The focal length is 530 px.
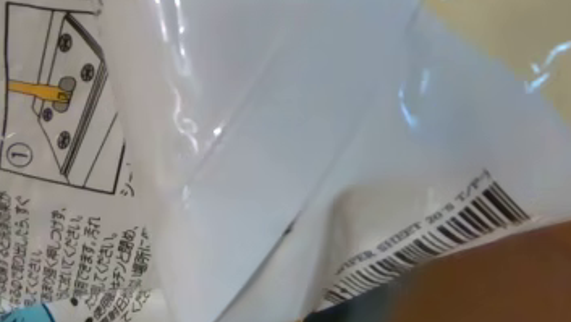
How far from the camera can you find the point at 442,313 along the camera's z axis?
0.54 metres

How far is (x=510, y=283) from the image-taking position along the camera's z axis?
57.2 cm

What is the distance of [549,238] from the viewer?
1.959 feet

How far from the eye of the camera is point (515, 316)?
1.865ft

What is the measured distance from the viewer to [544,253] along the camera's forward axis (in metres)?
0.59

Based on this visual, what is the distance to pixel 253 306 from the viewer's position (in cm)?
8.0

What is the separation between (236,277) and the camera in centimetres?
7.6

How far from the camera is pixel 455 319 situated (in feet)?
1.79

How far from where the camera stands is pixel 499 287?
0.57m
